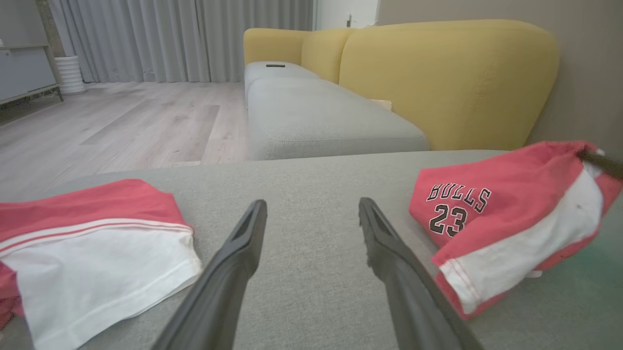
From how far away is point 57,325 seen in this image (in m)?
0.162

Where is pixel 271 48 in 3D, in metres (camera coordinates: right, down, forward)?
(-0.443, -1.513, 2.606)

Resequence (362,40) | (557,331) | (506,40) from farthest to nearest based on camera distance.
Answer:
(362,40) > (506,40) > (557,331)

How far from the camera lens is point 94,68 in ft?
9.797

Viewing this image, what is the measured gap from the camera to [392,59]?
1026 millimetres

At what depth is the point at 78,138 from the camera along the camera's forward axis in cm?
143.4

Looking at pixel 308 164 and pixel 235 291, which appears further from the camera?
pixel 308 164

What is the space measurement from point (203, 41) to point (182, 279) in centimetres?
382.1

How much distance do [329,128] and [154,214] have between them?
55.7cm

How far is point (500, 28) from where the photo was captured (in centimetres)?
62.0

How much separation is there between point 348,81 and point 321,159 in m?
1.221

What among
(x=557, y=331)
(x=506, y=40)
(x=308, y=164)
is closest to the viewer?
(x=557, y=331)

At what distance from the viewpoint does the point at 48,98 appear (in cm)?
226.8

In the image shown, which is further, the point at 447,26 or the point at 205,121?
the point at 205,121

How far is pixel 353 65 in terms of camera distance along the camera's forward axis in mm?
1422

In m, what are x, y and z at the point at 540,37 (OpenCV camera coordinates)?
(0.634, -0.410, 0.617)

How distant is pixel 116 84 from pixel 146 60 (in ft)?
1.688

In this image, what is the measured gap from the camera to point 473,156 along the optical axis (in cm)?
52.3

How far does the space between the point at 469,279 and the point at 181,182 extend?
0.378m

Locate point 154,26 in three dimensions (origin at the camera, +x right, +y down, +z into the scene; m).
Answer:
(-2.013, -2.031, 2.936)

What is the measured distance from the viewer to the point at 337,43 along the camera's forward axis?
5.293 feet

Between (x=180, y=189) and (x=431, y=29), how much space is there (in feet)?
3.252
